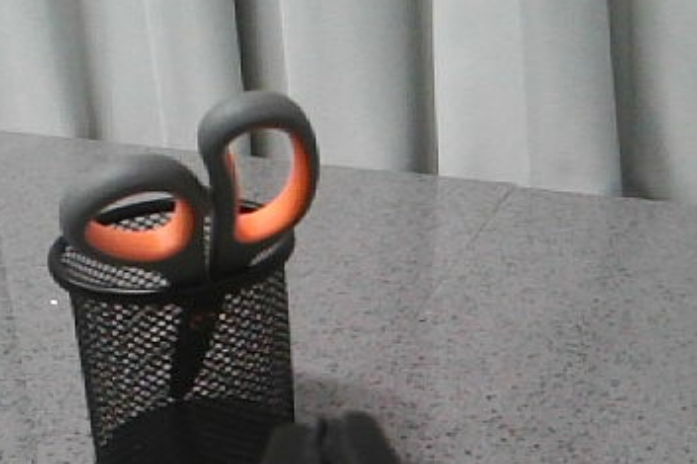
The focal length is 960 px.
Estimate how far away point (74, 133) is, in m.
0.840
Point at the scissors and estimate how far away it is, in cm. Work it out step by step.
Pixel: (170, 249)
Edge pixels: (102, 259), (314, 141)
Apparent size = √((314 - 102)² + (259 - 141)²) = 243 px
True size ≈ 7.4 cm
Depth = focal length · true size / apparent size = 960 · 7.4 / 243 = 29.2 cm
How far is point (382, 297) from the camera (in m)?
0.519
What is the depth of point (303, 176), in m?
0.298
